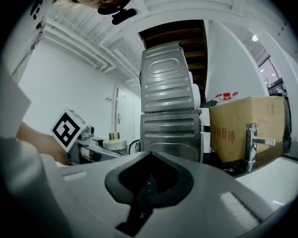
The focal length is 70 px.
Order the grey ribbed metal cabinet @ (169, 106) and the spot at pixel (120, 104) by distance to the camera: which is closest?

the grey ribbed metal cabinet @ (169, 106)

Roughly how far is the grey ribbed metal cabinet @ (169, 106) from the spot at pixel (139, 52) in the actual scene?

~1.59m

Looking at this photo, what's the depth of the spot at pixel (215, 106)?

~0.50m

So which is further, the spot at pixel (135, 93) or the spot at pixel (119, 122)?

the spot at pixel (135, 93)

